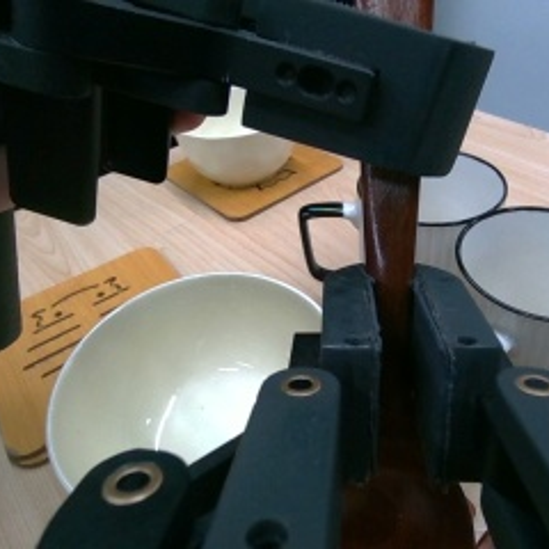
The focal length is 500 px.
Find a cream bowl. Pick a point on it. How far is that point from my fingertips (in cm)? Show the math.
Where the fingertips would meet: pixel (383, 303), depth: about 11.2 cm
Cream bowl: pixel (165, 371), depth: about 25.2 cm
Forward = object depth - fingertip depth = 25.2 - 11.2 = 14.0 cm
Right of the fingertips: about -9.9 cm
Down from the fingertips: about 4.3 cm
Straight-line distance = sqrt(forward^2 + right^2 + down^2) = sqrt(14.0^2 + (-9.9)^2 + 4.3^2) = 17.7 cm
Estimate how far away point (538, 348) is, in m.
0.218
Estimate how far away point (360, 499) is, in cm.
9.1
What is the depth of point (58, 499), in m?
0.260
